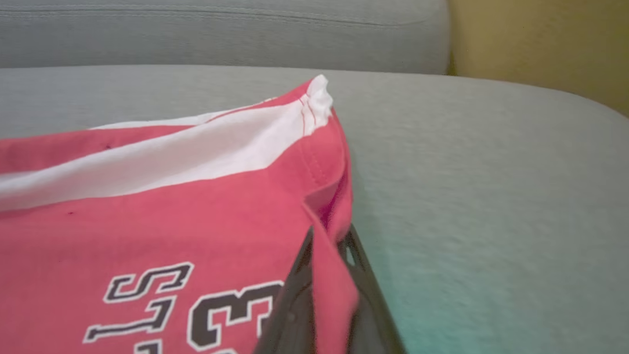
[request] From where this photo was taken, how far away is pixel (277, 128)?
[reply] Depth: 168 millimeters.
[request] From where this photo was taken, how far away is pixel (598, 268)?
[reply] Depth: 130 millimeters.
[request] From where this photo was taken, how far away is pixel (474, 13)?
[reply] Depth: 347 millimeters.
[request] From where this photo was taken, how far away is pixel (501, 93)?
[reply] Depth: 224 millimeters.
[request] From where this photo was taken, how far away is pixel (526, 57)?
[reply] Depth: 316 millimeters.
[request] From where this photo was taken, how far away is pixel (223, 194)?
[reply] Depth: 147 millimeters.
